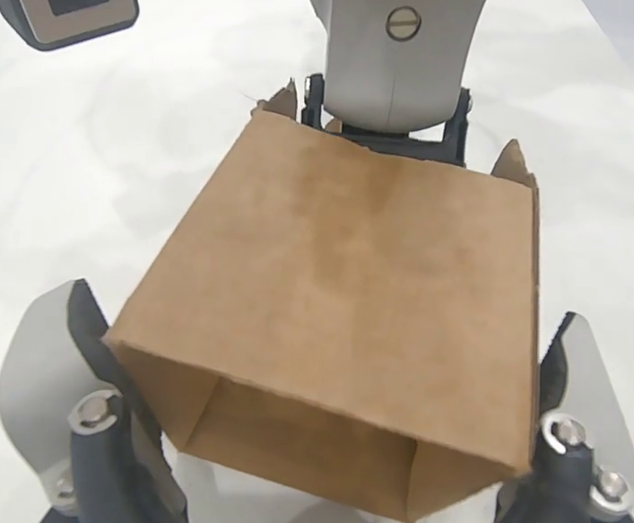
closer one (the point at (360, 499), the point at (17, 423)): The point at (17, 423)
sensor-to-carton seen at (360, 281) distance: 89 millimeters
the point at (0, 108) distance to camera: 248 millimeters
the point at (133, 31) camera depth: 314 millimeters
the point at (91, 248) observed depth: 191 millimeters
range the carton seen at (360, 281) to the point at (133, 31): 313 millimeters
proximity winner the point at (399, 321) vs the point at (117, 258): The point at (399, 321)
